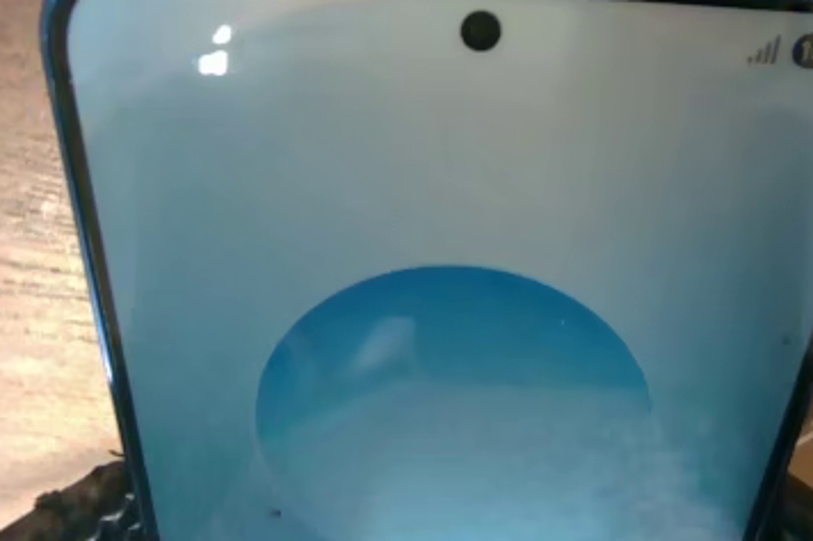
Calculate the gripper-frame translation, excluding approach, that aligns the gripper with the phone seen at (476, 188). right by 0.2 centimetres, then up by 4.5 centimetres
How far away from the viewer does the phone sit? roughly 7.2 centimetres
